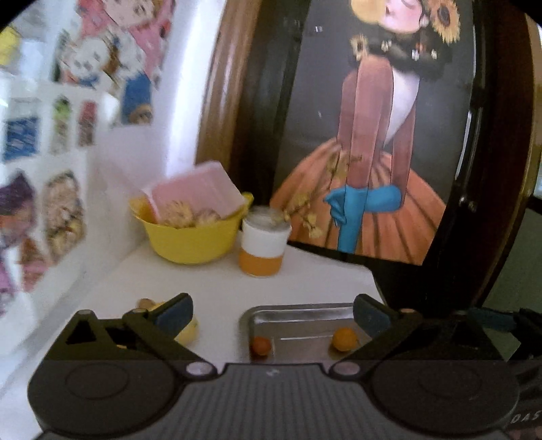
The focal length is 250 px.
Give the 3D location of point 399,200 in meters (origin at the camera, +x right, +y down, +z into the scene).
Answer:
(0.405, -0.110, 0.723)

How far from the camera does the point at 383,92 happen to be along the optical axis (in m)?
0.595

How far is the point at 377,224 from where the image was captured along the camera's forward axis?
0.760 m

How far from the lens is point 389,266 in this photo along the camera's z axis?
82.1cm

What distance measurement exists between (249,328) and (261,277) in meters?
0.133

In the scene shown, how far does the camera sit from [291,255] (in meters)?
0.528

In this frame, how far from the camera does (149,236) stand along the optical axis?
38.2cm

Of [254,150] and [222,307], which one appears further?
[254,150]

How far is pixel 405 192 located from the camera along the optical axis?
0.710 m

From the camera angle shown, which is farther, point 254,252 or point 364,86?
point 364,86

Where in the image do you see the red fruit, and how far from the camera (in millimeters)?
[261, 345], 276 millimeters

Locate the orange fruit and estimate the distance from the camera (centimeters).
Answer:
[344,339], 29.4 centimeters

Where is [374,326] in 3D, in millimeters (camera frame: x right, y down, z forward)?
(49, 44, 109)

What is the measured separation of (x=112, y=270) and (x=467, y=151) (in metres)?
1.038

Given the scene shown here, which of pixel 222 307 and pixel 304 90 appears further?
pixel 304 90

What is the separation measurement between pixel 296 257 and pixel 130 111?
1.388ft

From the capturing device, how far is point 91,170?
26.8 cm

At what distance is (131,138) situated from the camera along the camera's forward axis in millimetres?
350

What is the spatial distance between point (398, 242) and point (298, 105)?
0.547 meters
